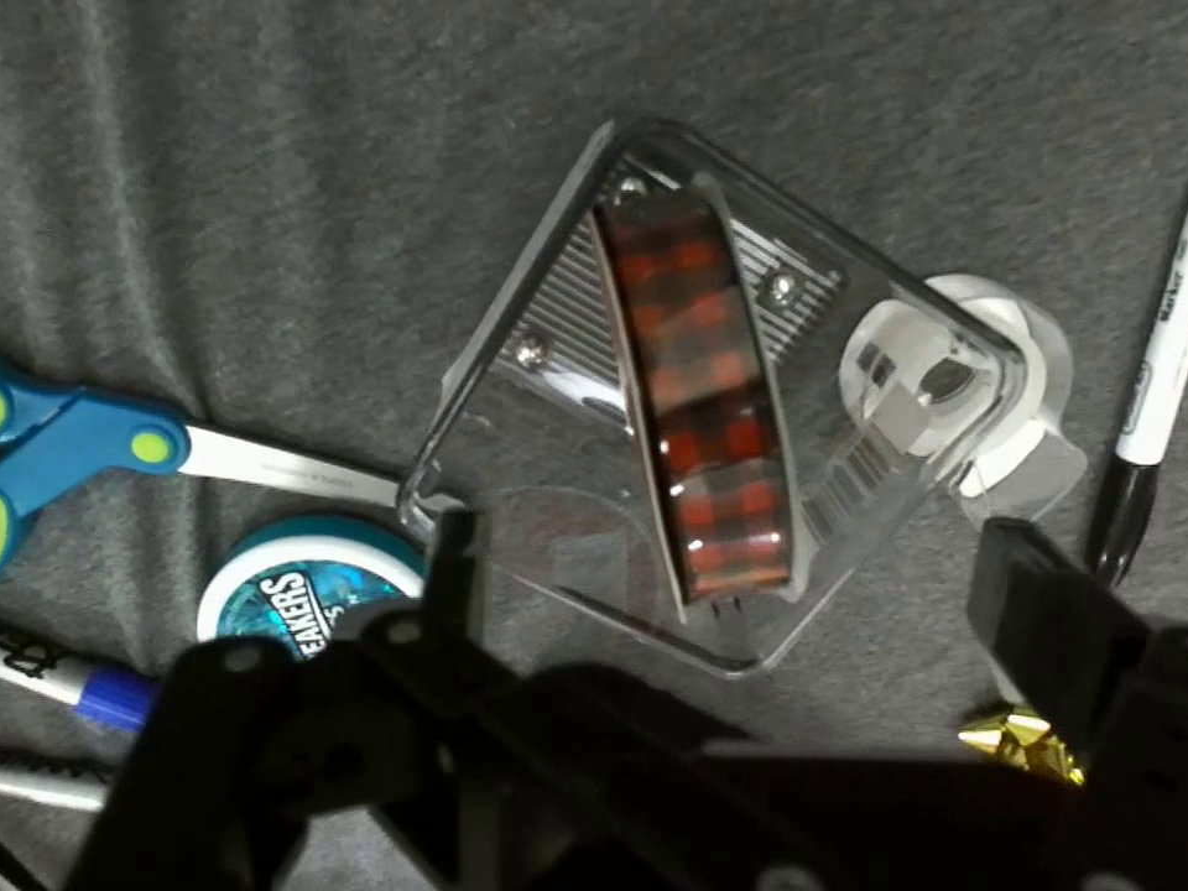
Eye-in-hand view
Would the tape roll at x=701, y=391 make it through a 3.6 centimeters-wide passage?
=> Yes.
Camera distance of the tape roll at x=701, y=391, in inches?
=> 6.4 inches.
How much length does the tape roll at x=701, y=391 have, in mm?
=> 80 millimeters.
